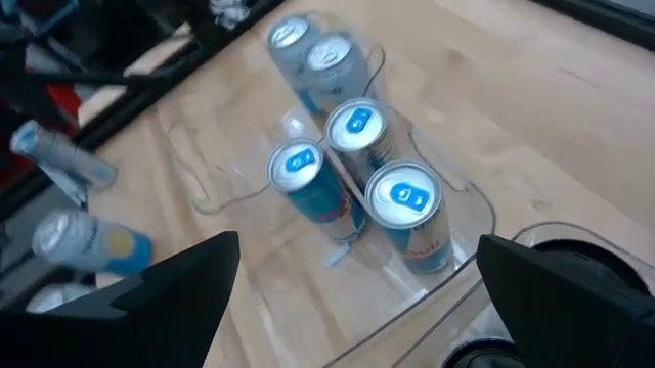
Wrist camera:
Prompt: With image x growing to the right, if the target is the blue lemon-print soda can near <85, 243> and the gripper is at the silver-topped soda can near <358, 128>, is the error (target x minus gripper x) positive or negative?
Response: negative

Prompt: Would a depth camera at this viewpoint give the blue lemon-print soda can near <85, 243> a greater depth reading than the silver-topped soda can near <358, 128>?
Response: yes

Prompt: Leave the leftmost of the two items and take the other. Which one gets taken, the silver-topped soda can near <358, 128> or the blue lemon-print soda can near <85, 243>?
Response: the silver-topped soda can

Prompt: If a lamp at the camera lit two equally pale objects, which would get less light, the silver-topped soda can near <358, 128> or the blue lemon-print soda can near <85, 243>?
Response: the blue lemon-print soda can

